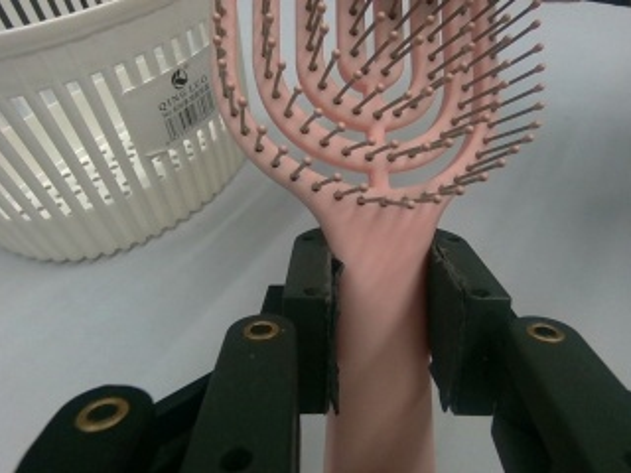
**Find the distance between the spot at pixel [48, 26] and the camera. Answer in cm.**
Approx. 13.0 cm

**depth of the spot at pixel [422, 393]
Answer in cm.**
Approx. 9.1 cm

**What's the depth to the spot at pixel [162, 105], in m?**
Approx. 0.169 m

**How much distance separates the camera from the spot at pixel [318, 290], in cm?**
Approx. 7.7 cm

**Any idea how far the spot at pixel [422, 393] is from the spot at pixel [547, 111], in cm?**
Approx. 24.6 cm

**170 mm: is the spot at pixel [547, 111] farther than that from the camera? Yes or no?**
Yes

